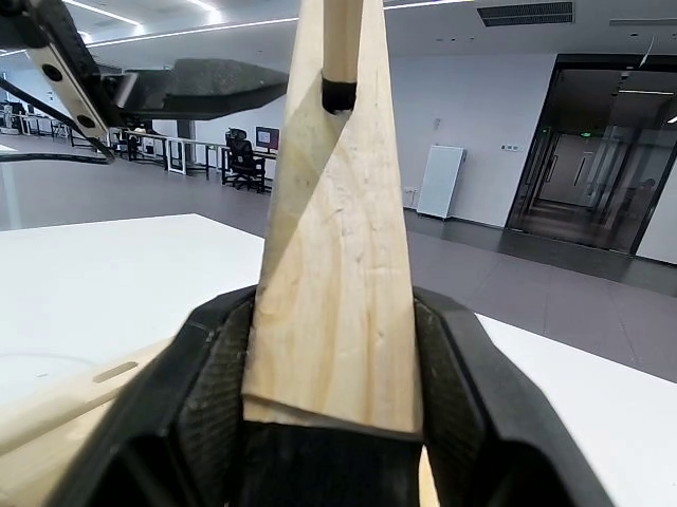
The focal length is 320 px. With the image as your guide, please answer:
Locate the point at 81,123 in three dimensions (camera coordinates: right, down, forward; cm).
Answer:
(-12.8, -7.5, 16.0)

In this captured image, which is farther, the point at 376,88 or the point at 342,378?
the point at 376,88

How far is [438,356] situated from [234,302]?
0.05m

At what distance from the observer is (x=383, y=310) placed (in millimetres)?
78

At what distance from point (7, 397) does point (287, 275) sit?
268 mm

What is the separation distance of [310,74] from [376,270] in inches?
2.71

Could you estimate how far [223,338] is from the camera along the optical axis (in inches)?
2.58

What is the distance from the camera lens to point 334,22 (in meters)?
0.08

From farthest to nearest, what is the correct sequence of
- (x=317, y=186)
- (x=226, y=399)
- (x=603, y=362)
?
(x=603, y=362), (x=317, y=186), (x=226, y=399)

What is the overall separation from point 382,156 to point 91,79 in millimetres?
151

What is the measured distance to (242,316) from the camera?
75mm

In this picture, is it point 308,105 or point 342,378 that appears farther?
point 308,105

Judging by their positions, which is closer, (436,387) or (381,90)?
(436,387)

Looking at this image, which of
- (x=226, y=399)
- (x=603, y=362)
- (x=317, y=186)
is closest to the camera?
(x=226, y=399)

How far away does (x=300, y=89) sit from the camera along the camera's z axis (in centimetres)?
10.1

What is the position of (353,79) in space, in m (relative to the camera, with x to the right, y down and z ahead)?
(0.005, -0.056, 0.093)

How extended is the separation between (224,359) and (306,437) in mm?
24

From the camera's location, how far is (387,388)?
7.1 cm

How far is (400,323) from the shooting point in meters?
0.08

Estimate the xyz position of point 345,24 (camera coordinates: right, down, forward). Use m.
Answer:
(0.002, -0.062, 0.080)

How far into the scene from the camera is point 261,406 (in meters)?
0.07

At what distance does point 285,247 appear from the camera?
85 mm

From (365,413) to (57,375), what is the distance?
0.30m
